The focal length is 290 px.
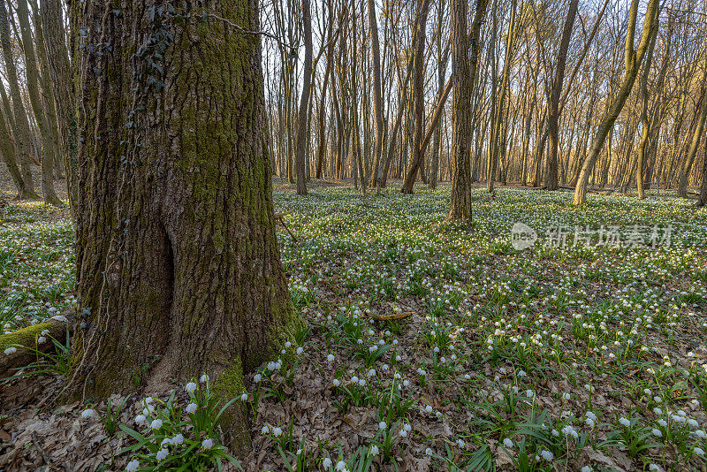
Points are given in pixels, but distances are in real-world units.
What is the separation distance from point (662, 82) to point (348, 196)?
70.7 feet

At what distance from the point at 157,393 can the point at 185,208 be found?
1.48 m

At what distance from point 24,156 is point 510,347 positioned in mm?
16677

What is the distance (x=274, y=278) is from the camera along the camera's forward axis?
2.83m

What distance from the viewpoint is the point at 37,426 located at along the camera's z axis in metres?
1.99

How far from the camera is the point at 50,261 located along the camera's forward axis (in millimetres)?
5691

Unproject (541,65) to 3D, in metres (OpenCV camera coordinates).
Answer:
(14.65, -13.27, 22.33)

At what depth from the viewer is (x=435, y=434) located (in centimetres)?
234

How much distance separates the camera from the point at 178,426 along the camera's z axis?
194 centimetres

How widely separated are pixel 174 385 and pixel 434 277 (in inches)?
177

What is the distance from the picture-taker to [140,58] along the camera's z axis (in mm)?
2102

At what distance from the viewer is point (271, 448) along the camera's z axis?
82.5 inches

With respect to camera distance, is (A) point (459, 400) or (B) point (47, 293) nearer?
(A) point (459, 400)

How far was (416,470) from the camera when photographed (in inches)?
80.7

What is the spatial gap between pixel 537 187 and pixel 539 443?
81.5 ft

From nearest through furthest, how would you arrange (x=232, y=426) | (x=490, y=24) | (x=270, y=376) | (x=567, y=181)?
(x=232, y=426), (x=270, y=376), (x=490, y=24), (x=567, y=181)

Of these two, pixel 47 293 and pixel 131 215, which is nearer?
pixel 131 215

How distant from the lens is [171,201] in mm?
2244

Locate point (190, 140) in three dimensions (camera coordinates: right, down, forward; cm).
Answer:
(-126, -74, 222)

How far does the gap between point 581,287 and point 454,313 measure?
282 centimetres

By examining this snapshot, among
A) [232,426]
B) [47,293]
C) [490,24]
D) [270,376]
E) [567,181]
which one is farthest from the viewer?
[567,181]

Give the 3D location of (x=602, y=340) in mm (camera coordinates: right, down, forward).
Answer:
(3040, 1280, 3498)
